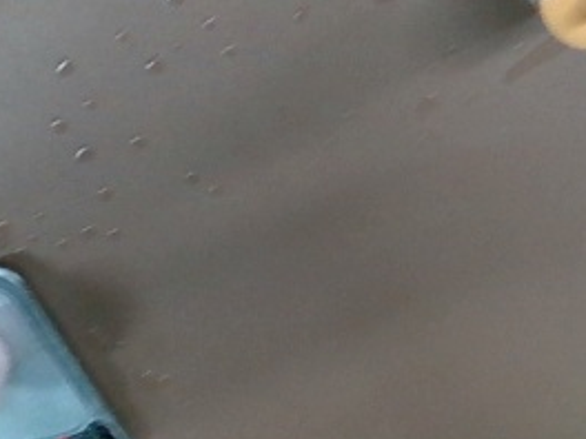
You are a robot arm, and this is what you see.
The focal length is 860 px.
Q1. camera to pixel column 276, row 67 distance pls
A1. 59.3cm from the camera.

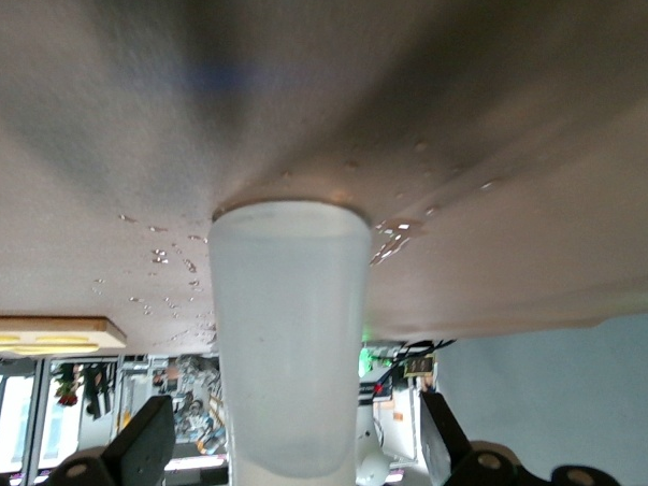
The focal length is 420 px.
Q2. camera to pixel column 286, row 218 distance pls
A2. 15.7cm from the camera.

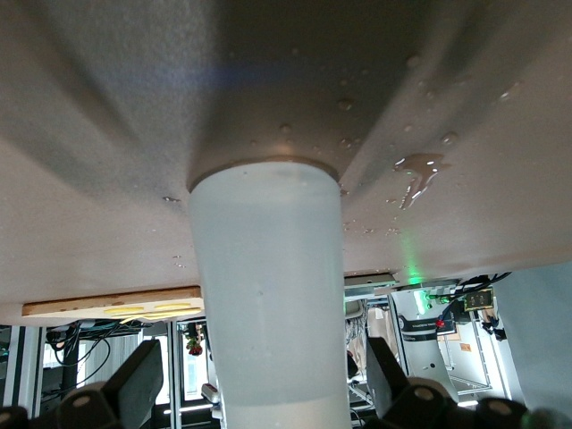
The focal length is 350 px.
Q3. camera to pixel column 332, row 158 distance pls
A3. 14.4cm from the camera.

